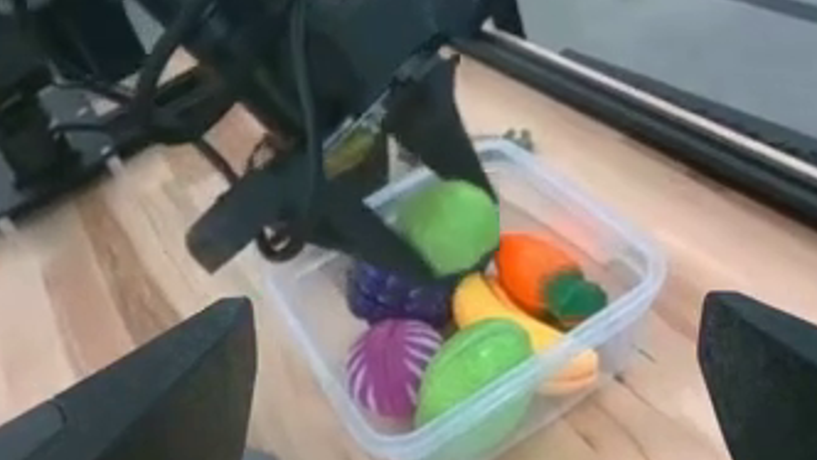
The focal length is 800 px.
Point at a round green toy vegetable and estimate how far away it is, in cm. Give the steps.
Location: (446, 217)
Edge pixels: (421, 192), (486, 257)
Apparent size = √((486 − 421)² + (257 − 192)²) = 92 px
True size ≈ 4.5 cm
Distance = focal length × true size / apparent size = 800 × 4.5 / 92 = 39.1 cm
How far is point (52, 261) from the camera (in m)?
0.648
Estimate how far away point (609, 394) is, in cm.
40.4
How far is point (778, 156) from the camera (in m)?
0.482
